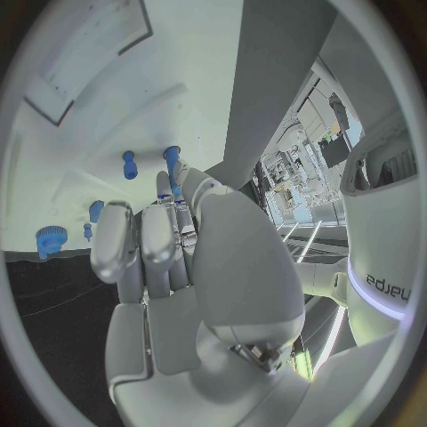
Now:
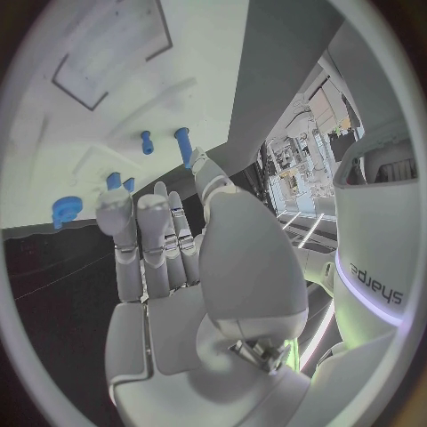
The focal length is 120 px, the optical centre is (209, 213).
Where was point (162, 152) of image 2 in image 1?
[148, 176]
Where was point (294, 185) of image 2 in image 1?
[290, 198]
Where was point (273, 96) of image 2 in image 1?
[270, 106]
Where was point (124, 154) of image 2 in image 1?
[106, 180]
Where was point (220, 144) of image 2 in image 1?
[215, 164]
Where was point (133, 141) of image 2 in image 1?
[114, 164]
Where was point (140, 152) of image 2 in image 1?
[122, 177]
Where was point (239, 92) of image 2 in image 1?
[236, 101]
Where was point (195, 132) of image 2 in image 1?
[187, 151]
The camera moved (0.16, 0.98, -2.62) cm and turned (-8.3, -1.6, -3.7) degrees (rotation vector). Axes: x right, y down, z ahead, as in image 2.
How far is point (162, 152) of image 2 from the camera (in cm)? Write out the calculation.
In image 1: (148, 176)
Lens distortion: too large to triangulate
Depth by eye ≈ 17.5 cm
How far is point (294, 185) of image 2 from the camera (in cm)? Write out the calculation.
In image 1: (290, 198)
Lens distortion: too large to triangulate
Depth by eye ≈ 285.9 cm
